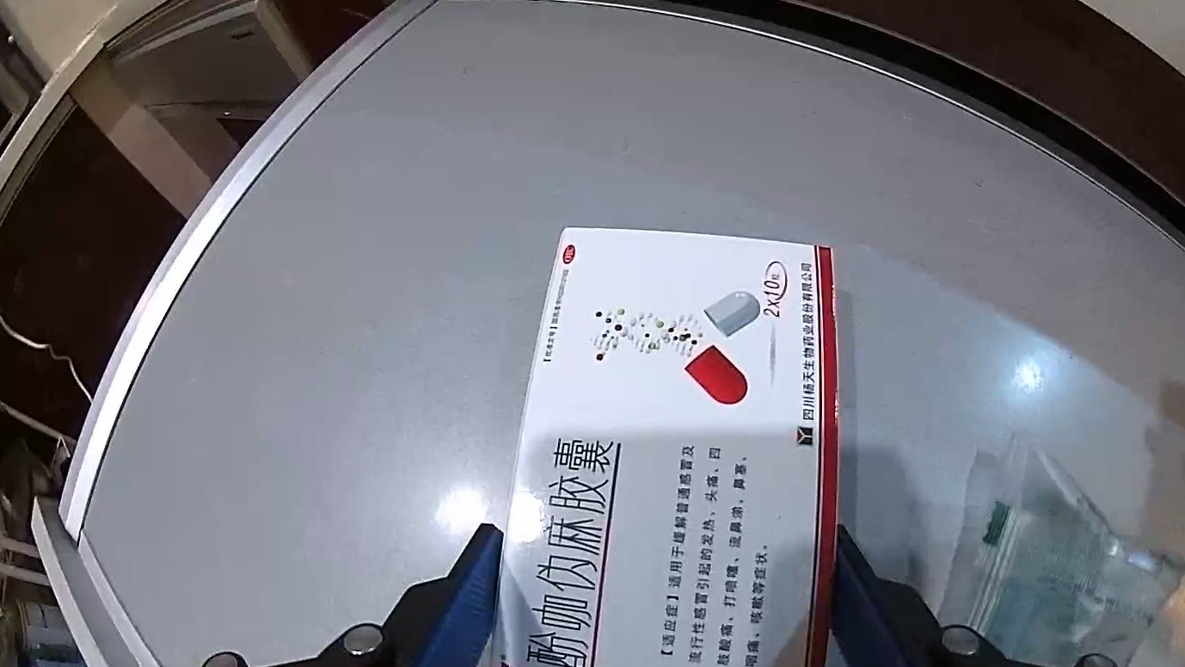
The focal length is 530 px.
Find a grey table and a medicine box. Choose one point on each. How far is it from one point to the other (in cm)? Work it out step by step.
Grey table: at (337, 327), depth: about 14.8 cm
Medicine box: at (672, 499), depth: about 10.3 cm
Difference in the image plane: about 11.6 cm
Depth difference = 14.8 - 10.3 = 4.5 cm
Straight-line distance = sqrt(difference in the image plane^2 + depth difference^2) = sqrt(11.6^2 + 4.5^2) = 12.4 cm
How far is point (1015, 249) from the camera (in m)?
0.145
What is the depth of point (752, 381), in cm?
11.2
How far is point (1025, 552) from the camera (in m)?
0.096
